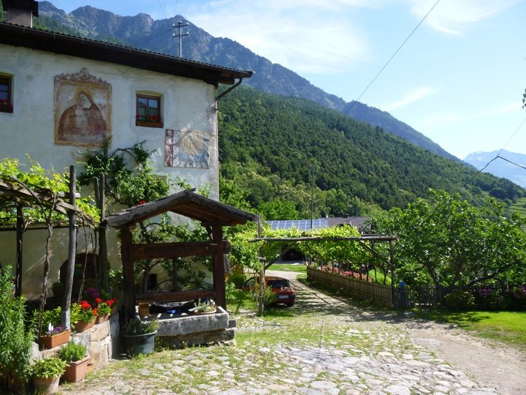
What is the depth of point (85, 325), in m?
6.789
